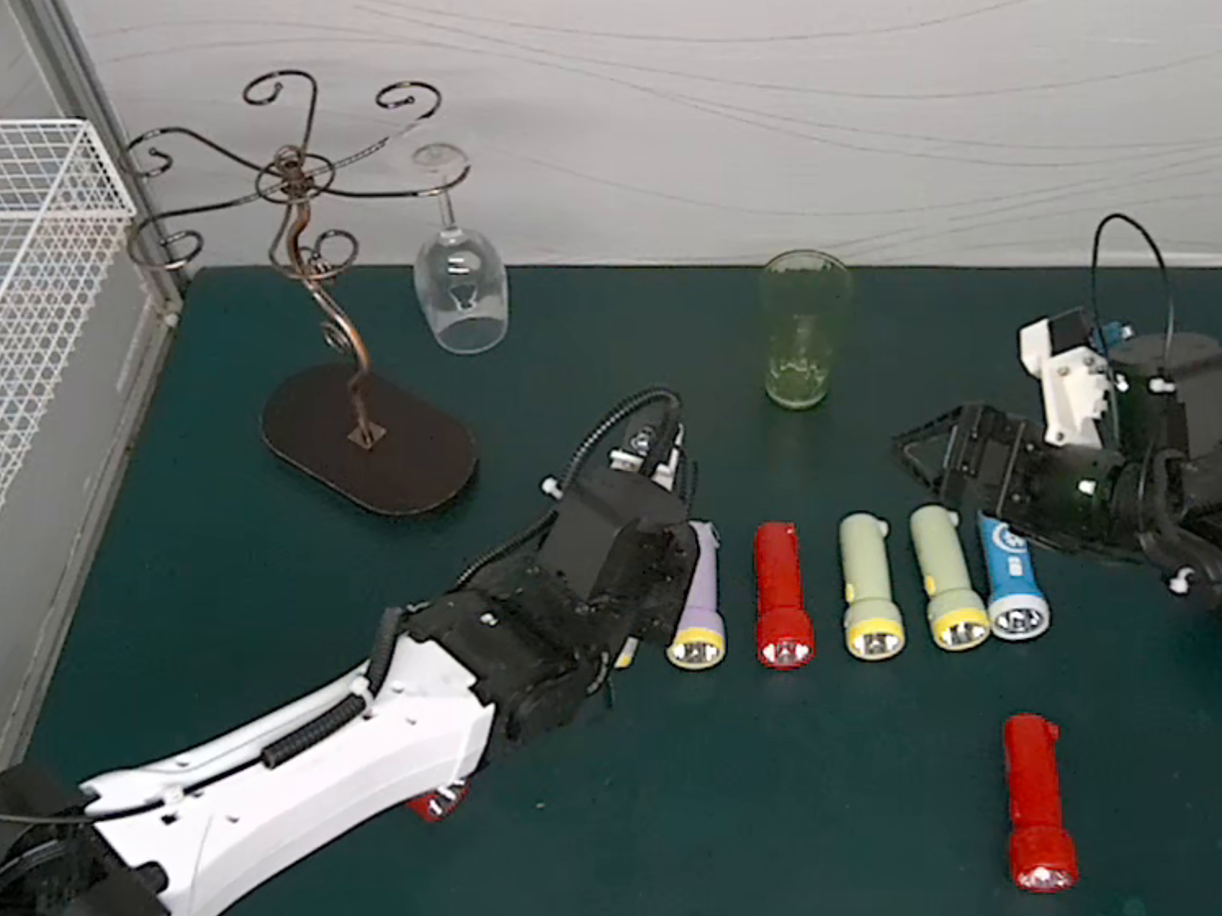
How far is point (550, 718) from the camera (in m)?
0.617
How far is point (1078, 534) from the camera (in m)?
0.714
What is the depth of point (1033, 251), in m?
1.250
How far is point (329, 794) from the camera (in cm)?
50.3
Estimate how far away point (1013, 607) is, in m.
0.961
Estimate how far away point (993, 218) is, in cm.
122.7
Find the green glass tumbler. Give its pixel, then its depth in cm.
(800, 291), 106.0 cm
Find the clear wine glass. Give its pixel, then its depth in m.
(465, 278), 0.915 m
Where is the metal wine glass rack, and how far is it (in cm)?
(300, 184), 86.4 cm
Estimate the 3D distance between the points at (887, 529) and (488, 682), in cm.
51.4
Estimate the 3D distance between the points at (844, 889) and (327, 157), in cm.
64.6
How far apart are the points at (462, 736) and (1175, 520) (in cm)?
37.8
